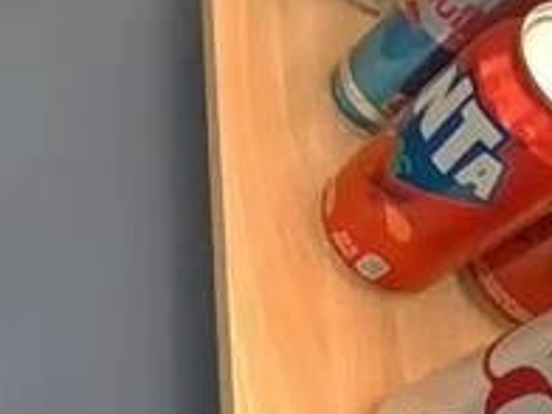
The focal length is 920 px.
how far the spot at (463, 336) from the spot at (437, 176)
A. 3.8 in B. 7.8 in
A
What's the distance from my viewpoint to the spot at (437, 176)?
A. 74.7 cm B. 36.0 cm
B
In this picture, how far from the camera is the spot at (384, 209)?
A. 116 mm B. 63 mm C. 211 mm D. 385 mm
D
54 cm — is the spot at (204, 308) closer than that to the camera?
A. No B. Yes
B
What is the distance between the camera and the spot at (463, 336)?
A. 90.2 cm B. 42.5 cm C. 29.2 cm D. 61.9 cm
B
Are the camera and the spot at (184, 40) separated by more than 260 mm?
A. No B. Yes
B
